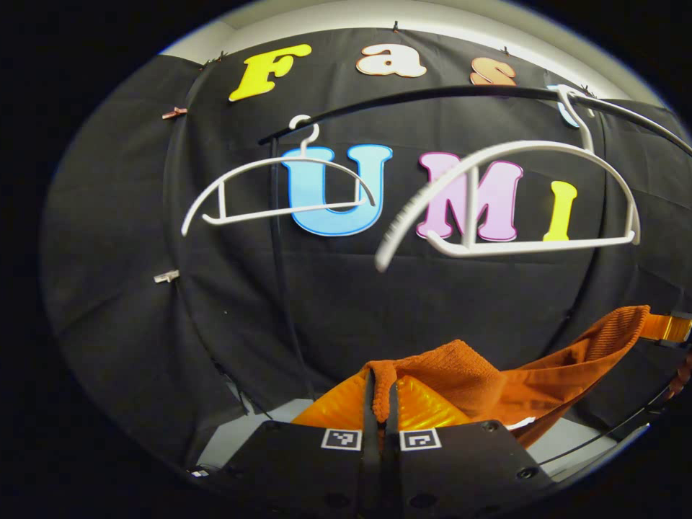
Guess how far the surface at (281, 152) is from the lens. 24.6 inches or so.
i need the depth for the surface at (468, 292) Approximately 27.4 inches.
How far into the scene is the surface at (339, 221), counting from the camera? Around 26.3 inches.
